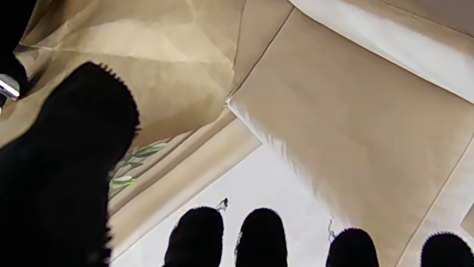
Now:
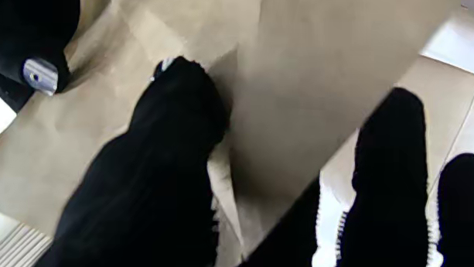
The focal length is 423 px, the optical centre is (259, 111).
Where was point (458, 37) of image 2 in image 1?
[468, 68]
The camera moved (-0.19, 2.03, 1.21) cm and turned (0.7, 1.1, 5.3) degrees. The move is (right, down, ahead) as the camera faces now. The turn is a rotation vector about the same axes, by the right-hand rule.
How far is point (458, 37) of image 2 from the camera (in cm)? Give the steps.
Same point in image 1: (468, 68)
Lens distortion: small
Without the rotation = (468, 68) rotated by (-0.7, -1.1, -5.3) degrees = (453, 55)
Disparity in y = 55 - 37 = 18 px
Pixels from centre = 55 - 111 = -56 px
Depth = (focal length × move down - pixels from centre × move ahead) / disparity = (423 × 2.03 - (-56) × 1.21) / 18 = (858.69 - (-67.76)) / 18 = 926.45 / 18 = 51.5 cm
